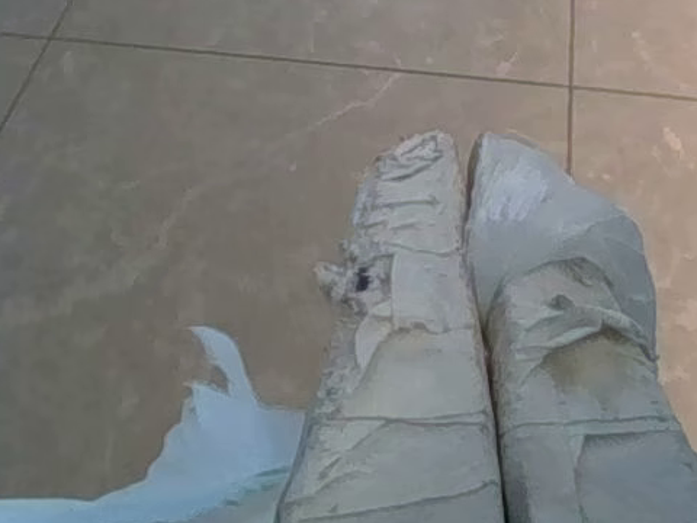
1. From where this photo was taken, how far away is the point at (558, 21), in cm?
114.1 cm.
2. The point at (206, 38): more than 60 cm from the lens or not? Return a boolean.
True
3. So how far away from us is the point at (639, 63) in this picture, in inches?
Roughly 43.0 in.
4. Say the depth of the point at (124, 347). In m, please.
The point at (124, 347) sits about 0.883 m away.
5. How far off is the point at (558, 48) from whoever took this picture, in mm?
1111 mm, roughly.
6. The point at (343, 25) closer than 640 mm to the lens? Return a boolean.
False
